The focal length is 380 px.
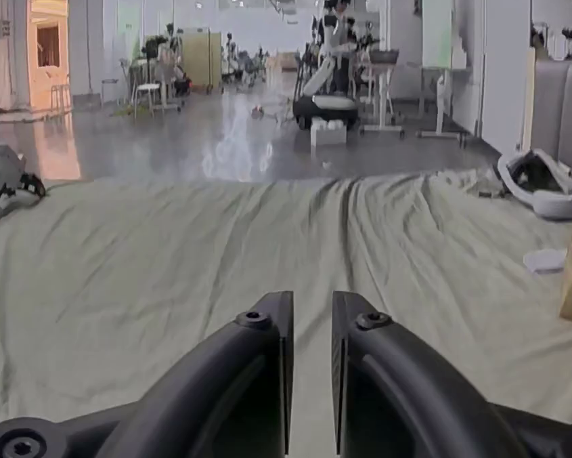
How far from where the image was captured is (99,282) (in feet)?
1.946

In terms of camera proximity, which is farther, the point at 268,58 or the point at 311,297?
the point at 268,58

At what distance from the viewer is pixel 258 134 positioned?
160.30 inches

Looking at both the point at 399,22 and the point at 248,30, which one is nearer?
the point at 399,22

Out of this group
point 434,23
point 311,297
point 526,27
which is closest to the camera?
point 311,297

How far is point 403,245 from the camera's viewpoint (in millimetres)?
699

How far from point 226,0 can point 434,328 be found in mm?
7505

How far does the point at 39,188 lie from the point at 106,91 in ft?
20.175

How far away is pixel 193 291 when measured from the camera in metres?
0.587

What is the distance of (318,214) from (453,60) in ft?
10.660

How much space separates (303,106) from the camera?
3893 mm

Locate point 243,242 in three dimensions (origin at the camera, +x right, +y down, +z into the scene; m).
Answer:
(-0.080, 0.027, 0.730)

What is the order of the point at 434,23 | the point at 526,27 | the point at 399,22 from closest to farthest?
the point at 526,27 → the point at 434,23 → the point at 399,22

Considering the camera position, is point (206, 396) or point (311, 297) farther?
point (311, 297)

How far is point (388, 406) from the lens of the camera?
0.073m

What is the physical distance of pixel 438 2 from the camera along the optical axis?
3.385 metres

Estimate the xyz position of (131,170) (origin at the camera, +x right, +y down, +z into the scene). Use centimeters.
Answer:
(-129.5, -44.4, 304.9)

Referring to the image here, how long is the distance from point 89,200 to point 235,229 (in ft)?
1.434

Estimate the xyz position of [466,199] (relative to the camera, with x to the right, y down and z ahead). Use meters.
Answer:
(0.438, -0.058, 0.874)

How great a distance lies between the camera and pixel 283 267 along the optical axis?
0.653 m

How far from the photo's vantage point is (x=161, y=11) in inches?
251.43

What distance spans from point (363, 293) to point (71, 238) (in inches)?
22.84

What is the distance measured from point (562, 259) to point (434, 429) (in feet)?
2.236
